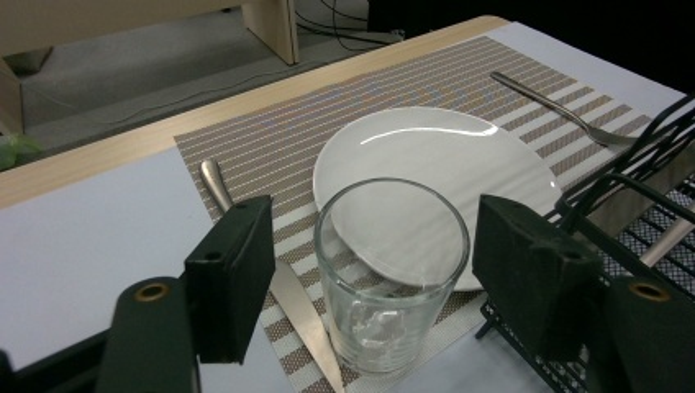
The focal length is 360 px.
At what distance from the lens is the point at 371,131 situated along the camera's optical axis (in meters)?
0.344

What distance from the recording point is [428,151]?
13.14 inches

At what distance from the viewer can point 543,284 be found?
0.236ft

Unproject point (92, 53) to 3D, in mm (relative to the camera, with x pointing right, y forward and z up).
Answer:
(-1375, 1906, 781)

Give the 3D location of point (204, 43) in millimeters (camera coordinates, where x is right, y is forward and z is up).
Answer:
(-800, 1984, 865)

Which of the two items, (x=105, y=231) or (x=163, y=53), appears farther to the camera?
(x=163, y=53)

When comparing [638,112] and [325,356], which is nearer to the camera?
[325,356]

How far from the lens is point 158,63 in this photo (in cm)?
183.5

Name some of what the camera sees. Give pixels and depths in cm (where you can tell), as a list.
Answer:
- black wire rack [640,205]
- glass [392,274]
- striped placemat [328,131]
- knife [287,303]: 23.7 cm
- white plate [459,146]: 33.7 cm
- fork [558,105]: 38.7 cm

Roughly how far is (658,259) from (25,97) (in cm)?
222.2

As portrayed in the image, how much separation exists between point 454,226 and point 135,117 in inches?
66.94

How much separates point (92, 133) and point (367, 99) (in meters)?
1.490

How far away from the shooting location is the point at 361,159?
0.325m

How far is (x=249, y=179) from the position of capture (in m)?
0.321

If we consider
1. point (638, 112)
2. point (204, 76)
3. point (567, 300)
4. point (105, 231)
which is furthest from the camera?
point (204, 76)

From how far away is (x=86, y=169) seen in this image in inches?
13.53

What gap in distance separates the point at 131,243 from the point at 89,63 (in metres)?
2.097

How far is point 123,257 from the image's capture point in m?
0.266
